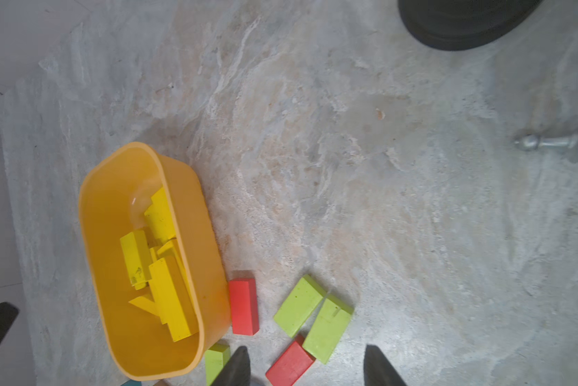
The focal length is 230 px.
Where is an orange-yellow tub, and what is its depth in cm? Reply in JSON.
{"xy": [120, 185], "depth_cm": 32.6}
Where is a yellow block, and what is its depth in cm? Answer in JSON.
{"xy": [176, 307], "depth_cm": 27.2}
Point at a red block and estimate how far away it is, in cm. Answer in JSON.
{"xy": [294, 361], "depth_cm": 25.6}
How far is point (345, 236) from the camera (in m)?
0.25
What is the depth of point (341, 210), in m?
0.25
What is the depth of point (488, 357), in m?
0.20
